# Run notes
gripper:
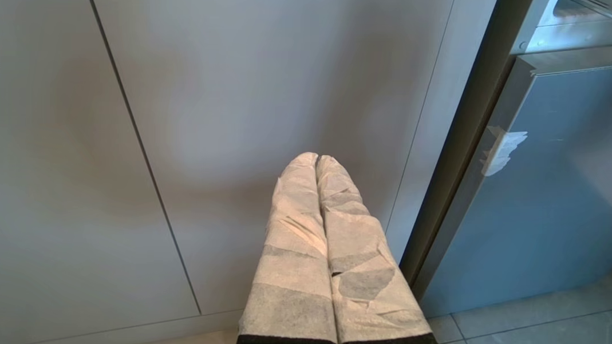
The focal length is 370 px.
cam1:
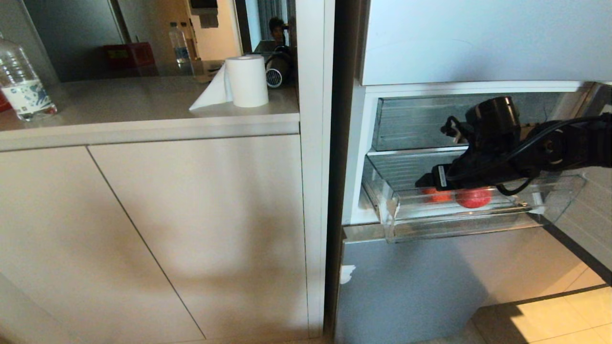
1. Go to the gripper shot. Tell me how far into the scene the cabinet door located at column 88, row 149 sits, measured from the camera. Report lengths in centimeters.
Roughly 52.1 centimeters.
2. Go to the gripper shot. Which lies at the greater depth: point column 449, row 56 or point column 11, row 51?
Point column 449, row 56.
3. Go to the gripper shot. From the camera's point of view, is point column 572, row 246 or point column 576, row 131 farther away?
Point column 572, row 246.
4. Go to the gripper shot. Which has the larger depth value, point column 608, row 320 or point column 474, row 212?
Point column 608, row 320.
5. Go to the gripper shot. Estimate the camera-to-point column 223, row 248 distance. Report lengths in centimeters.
Roughly 76.6 centimeters.
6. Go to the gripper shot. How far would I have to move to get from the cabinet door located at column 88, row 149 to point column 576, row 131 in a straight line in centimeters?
Roughly 76.7 centimeters.
